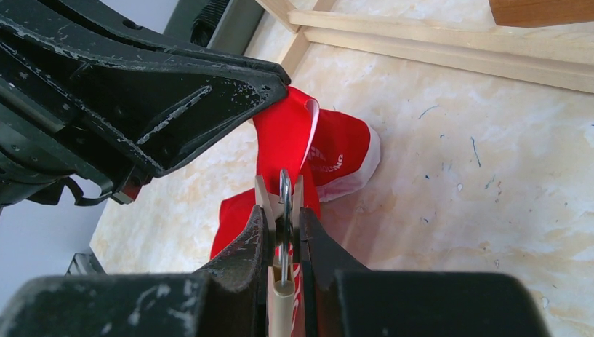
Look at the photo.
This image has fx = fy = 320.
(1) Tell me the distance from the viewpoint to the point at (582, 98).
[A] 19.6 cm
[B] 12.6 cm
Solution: A
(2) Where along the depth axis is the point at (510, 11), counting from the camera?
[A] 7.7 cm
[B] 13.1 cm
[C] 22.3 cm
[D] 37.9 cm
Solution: C
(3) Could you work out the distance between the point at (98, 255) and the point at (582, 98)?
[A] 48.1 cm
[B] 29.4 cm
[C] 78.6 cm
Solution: C
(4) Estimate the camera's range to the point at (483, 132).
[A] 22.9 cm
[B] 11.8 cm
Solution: A
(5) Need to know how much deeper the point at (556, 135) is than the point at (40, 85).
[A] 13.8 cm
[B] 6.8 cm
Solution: B
